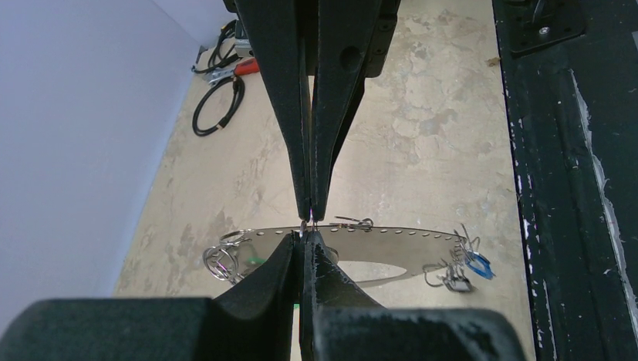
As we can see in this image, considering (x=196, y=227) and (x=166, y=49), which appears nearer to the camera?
(x=196, y=227)

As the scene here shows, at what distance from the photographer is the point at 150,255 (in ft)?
2.07

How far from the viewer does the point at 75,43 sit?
69.0 cm

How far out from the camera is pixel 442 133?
39.6 cm

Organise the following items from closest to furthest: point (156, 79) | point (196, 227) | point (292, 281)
point (292, 281) → point (196, 227) → point (156, 79)

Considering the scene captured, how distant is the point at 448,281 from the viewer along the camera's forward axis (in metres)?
0.32

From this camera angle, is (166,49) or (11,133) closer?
(11,133)

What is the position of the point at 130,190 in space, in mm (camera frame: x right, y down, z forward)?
(-422, 23, 742)

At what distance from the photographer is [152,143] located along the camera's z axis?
0.80 metres

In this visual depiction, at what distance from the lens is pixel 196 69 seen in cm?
87.7

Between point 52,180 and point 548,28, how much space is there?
0.82m

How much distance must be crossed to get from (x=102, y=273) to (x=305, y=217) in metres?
0.69

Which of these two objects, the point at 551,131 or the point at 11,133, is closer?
the point at 551,131

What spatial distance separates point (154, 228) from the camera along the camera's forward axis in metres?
0.66

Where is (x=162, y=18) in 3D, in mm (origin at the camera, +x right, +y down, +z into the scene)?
(-411, -426, 869)

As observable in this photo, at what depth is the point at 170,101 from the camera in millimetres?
857

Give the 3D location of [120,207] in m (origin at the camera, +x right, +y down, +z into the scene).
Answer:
(-0.431, 0.058, 0.718)

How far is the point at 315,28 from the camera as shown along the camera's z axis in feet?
0.38

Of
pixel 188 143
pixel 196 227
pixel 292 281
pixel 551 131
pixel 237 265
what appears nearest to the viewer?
pixel 292 281

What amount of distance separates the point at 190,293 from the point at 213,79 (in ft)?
1.60

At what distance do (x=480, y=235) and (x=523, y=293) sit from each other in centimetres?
6.2

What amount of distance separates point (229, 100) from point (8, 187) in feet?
1.36

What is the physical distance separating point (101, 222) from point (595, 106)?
81.9 centimetres
